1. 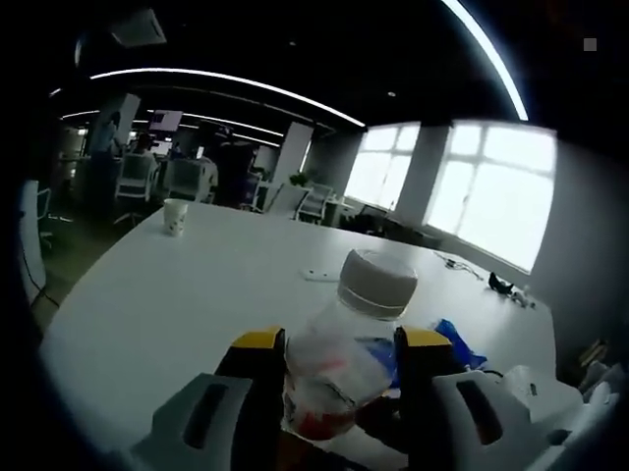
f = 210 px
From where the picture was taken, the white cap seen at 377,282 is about 0.09 meters away.
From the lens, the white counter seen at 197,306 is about 0.24 meters away.
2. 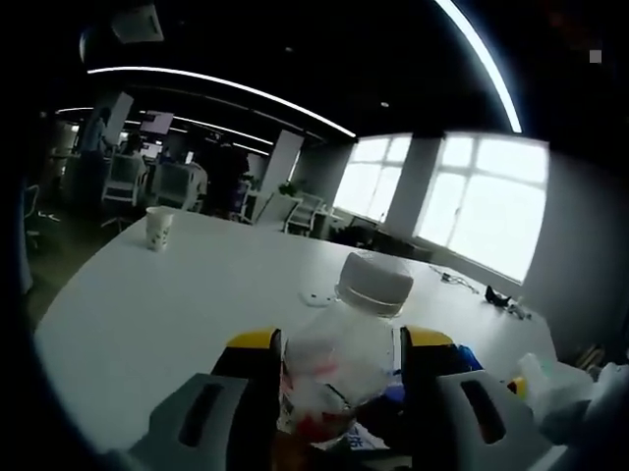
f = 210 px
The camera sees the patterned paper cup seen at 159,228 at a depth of 0.32 meters.
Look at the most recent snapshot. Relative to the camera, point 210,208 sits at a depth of 2.12 meters.
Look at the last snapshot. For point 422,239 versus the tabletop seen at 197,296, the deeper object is point 422,239.
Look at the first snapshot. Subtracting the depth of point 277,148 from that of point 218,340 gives -5.07 meters.
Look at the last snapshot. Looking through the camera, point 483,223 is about 2.08 meters away.
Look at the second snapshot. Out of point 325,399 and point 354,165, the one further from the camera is point 354,165.
